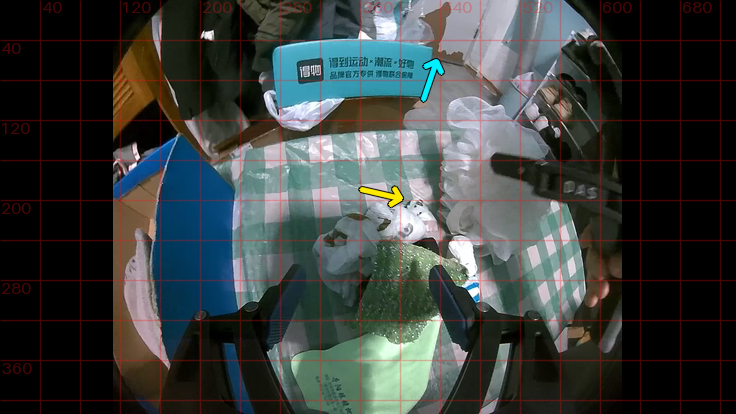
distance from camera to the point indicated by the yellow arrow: 22.9 cm
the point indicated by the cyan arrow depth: 113.7 cm
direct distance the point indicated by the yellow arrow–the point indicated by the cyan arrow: 160.3 cm
